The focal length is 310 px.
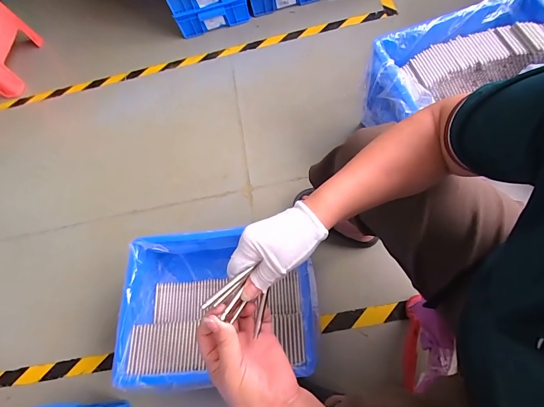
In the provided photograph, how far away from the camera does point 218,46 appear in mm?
1289

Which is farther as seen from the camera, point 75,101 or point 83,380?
point 75,101

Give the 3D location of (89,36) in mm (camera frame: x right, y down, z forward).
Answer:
(-777, -711, 1323)

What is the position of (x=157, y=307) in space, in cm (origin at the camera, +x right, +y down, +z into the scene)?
(-27.3, 24.9, 75.9)

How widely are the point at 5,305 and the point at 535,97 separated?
4.152 ft

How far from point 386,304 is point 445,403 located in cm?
39.6

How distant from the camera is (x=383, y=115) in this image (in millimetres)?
714

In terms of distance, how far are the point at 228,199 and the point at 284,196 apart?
6.92 inches

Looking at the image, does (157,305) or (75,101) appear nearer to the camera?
(157,305)

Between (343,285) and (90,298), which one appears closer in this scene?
(343,285)

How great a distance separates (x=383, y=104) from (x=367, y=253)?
40.4cm

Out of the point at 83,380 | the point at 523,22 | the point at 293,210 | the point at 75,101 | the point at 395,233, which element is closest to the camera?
the point at 293,210

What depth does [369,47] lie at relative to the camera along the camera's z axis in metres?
1.158

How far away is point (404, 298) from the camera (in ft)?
2.604

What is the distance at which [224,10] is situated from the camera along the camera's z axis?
46.45 inches

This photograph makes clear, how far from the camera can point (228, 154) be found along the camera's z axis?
107.0cm

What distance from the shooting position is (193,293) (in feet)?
2.494

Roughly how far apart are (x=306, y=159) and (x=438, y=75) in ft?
1.404

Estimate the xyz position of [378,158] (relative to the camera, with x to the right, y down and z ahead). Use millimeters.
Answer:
(123, -53, 354)

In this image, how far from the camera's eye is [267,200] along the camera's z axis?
967 millimetres

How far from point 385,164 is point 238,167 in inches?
28.78

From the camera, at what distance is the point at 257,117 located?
43.47 inches

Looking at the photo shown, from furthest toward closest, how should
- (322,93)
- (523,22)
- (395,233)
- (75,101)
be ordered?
1. (75,101)
2. (322,93)
3. (523,22)
4. (395,233)
